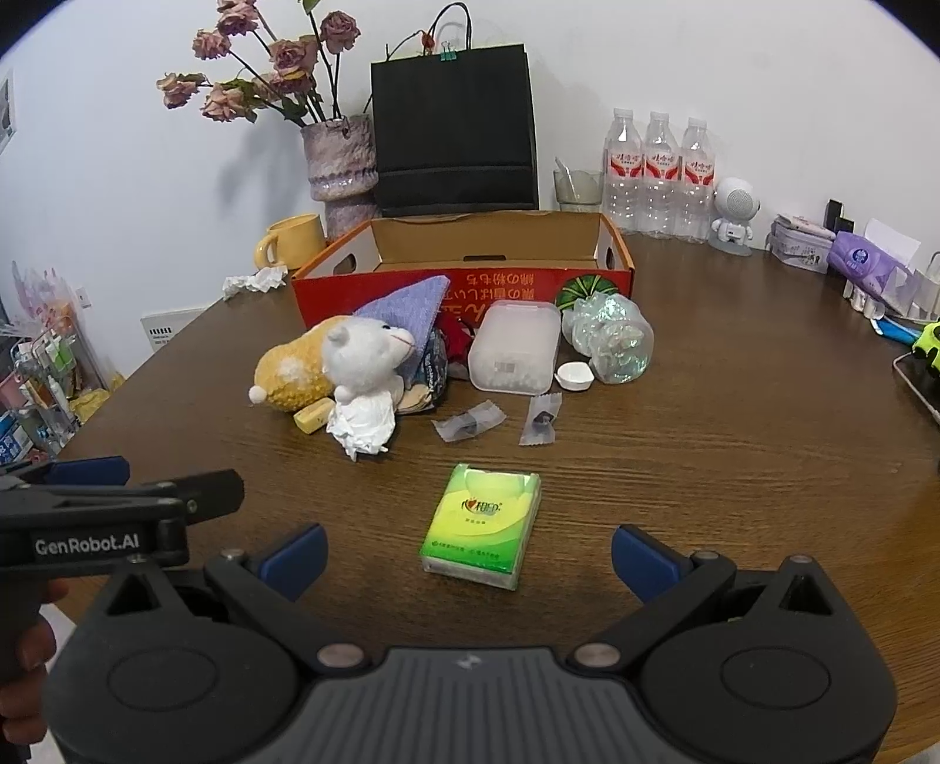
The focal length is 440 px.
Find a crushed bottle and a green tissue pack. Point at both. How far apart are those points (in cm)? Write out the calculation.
Crushed bottle: at (611, 338), depth ≈ 31.8 cm
Green tissue pack: at (479, 526), depth ≈ 22.2 cm
Gap in the image plane ≈ 15.7 cm
Depth gap = 31.8 − 22.2 = 9.6 cm
Total distance = √(gap in the image plane² + depth gap²) = √(15.7² + 9.6²) = 18.4 cm
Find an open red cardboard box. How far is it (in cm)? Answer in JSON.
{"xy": [611, 276], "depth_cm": 35.3}
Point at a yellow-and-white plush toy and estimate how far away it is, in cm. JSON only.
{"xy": [335, 367], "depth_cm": 28.0}
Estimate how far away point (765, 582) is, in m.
0.074
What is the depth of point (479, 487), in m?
0.243
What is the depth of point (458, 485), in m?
0.246
